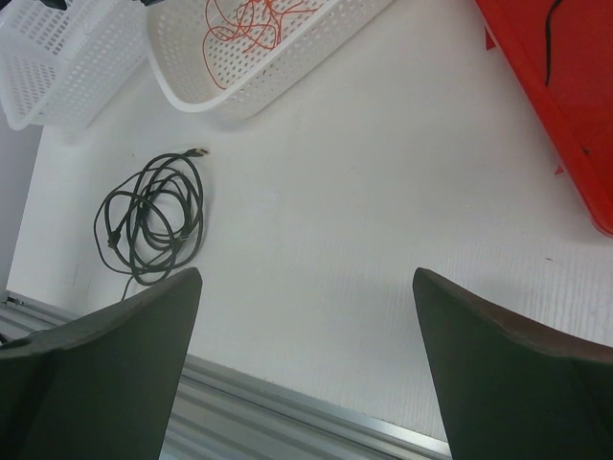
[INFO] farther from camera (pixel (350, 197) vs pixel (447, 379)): pixel (350, 197)
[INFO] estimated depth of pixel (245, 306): 46 centimetres
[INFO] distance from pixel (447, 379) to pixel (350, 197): 32 centimetres
